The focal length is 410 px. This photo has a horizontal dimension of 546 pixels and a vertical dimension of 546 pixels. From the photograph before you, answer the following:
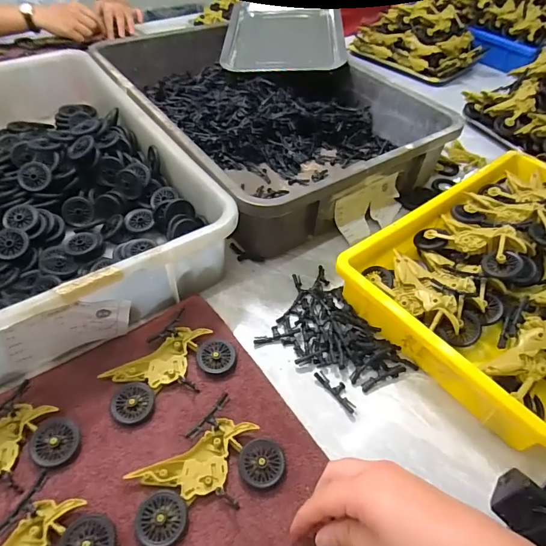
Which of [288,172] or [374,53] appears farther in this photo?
[374,53]

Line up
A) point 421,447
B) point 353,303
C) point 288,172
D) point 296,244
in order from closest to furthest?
point 421,447 → point 353,303 → point 296,244 → point 288,172

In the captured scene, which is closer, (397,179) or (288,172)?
(397,179)

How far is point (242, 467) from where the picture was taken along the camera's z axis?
0.328m

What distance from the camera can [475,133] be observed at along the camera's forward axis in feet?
2.321

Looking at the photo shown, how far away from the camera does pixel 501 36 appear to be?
881 millimetres

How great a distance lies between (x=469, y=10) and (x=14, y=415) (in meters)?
1.121

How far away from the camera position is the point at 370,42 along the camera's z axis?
0.891m

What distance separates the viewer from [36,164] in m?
0.503

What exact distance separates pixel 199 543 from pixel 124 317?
0.196 meters

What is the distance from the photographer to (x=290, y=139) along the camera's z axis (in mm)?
643

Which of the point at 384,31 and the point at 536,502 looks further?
the point at 384,31

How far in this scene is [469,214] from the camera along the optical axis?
47.0 centimetres

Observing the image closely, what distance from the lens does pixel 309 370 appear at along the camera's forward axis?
0.403 m

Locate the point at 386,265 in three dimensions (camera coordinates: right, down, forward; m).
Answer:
(0.130, -0.009, 0.463)

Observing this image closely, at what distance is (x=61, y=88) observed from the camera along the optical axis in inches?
27.29

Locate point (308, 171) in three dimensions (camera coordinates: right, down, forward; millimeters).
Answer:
(55, -155, 620)

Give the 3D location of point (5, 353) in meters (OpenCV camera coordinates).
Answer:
(-0.230, 0.069, 0.349)

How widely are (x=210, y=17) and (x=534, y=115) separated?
0.770m

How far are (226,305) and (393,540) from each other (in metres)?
0.278

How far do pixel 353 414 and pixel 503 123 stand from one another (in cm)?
57.9

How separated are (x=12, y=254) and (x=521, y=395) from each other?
533 millimetres

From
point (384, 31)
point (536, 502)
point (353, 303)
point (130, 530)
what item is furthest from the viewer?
point (384, 31)
